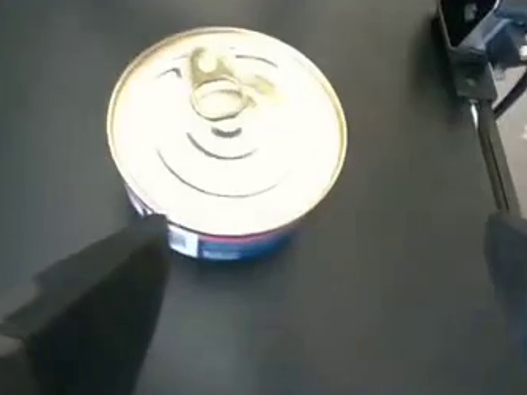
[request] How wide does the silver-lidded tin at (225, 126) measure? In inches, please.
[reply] 3.4 inches
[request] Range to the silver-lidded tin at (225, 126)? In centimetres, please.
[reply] It's about 18.6 centimetres away.
